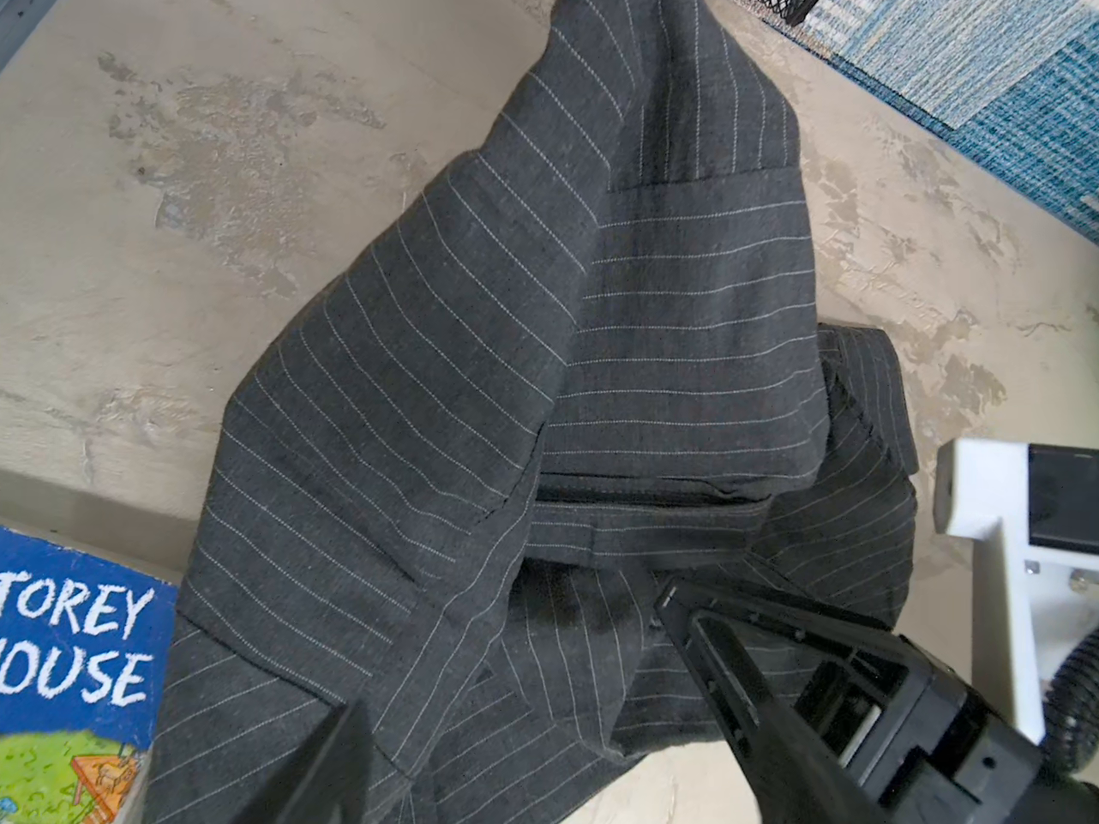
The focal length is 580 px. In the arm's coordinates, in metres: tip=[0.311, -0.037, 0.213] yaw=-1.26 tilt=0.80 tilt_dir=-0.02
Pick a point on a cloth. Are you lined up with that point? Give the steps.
Cloth: pixel (429, 492)
Going straight down, the gripper lands at: (443, 656)
Gap right in the image ≈ -0.012 m
Gap up in the image ≈ 0.052 m
Image right, in the arm's axes = (cos(yaw), sin(yaw)) = (cos(-1.26), sin(-1.26)) = (0.306, -0.952)
Image up, in the arm's axes = (-sin(yaw), cos(yaw)) = (0.952, 0.306)
Move = gap right × image right + gap up × image up = -0.012 × (0.306, -0.952) + 0.052 × (0.952, 0.306) = (0.046, 0.027) m
New position = tip + move = (0.311, -0.037) + (0.046, 0.027) = (0.357, -0.010) m
Distance to move = √(0.046² + 0.027²) = 0.053 m
Lined up (within 0.02 m)? 0.053 ≥ 0.02, so no
